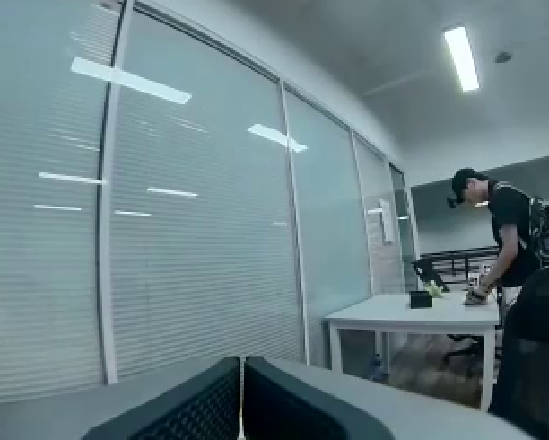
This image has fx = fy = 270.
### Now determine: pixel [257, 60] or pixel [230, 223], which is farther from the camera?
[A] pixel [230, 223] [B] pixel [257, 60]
[B] pixel [257, 60]

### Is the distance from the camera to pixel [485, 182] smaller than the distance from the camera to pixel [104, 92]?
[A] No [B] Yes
[A] No

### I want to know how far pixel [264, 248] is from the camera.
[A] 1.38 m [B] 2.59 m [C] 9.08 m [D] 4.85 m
[A] 1.38 m

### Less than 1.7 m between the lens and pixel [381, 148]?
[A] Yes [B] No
[B] No

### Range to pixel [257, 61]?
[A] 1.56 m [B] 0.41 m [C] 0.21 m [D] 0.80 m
[A] 1.56 m

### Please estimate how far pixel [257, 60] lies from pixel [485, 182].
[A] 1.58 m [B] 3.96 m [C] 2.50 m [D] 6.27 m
[A] 1.58 m

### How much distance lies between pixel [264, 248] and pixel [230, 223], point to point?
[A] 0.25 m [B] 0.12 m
[A] 0.25 m

